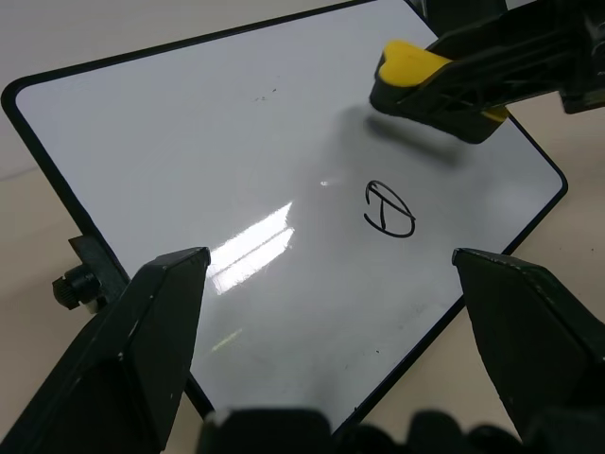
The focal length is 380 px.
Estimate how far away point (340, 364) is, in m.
0.159
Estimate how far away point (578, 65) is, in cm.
14.7
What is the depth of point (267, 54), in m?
0.219
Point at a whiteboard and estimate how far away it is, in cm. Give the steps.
Location: (240, 146)
Opposite edges: (168, 48), (426, 333)
Span in pixels = sqrt((426 - 168)^2 + (333 - 48)^2) = 384 px
Actual span: about 19.6 cm
Distance = focal length * actual span / span in pixels = 380 * 19.6 / 384 = 19.4 cm
